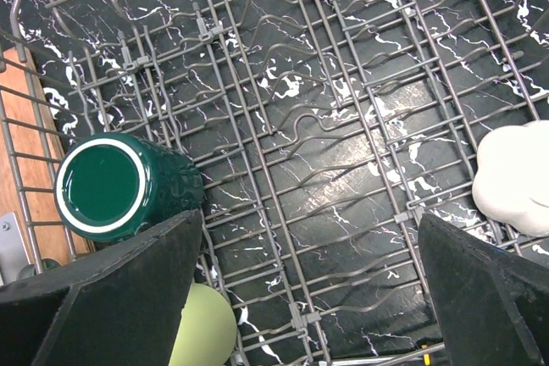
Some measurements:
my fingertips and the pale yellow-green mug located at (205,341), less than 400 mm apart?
Yes.

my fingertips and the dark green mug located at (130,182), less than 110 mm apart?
No.

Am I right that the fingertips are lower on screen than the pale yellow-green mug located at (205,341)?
No.

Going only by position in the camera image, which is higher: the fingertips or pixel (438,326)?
The fingertips.

